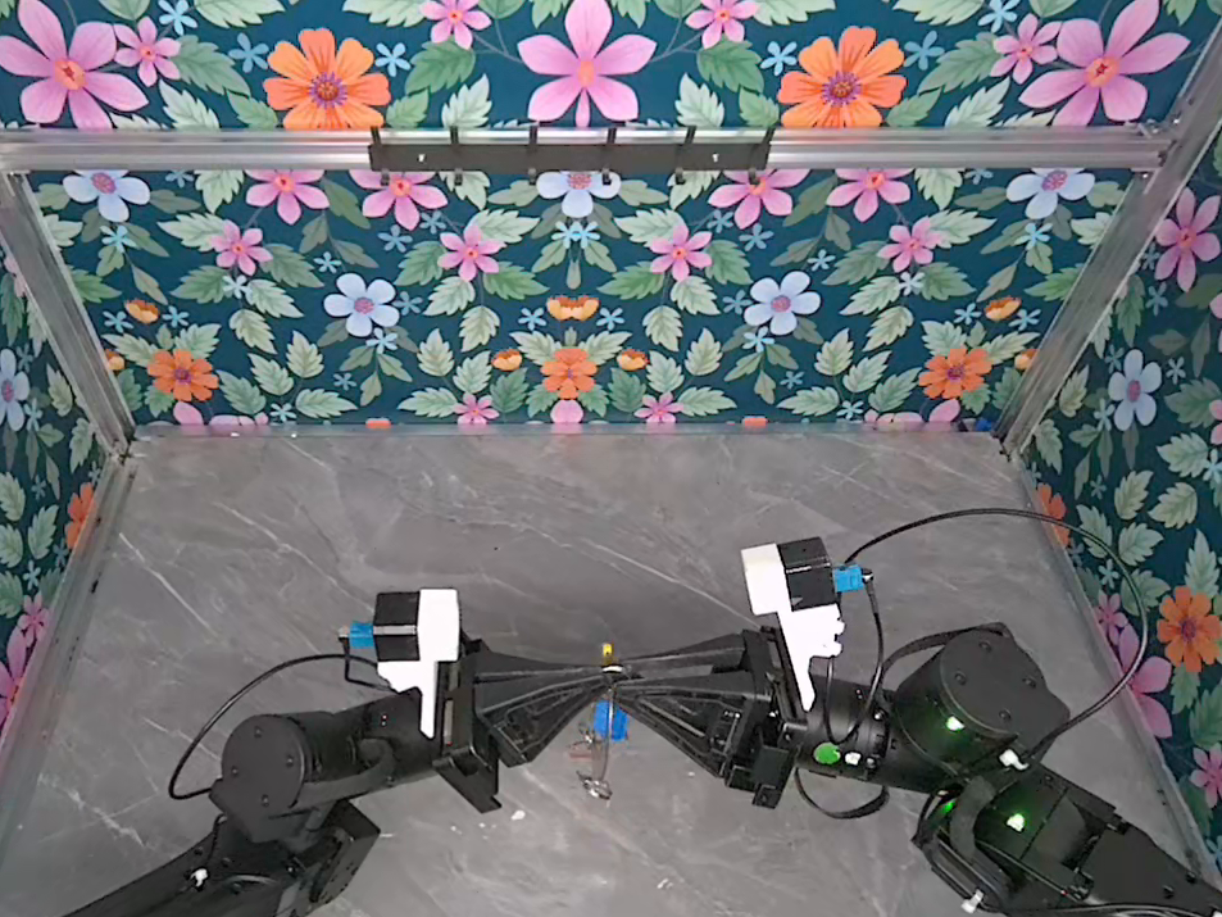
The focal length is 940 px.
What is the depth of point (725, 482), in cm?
118.4
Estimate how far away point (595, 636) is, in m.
1.04
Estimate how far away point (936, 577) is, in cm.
108.7
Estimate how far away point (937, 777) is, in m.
0.52
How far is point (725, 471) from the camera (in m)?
1.20
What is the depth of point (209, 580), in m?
1.09
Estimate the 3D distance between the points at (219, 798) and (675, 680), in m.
0.27
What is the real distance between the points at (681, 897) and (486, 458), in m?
0.58
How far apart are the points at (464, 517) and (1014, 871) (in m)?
0.74
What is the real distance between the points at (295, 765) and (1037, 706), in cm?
39.5
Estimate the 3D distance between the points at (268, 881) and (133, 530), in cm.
68.4
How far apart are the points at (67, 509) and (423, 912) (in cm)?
67.6
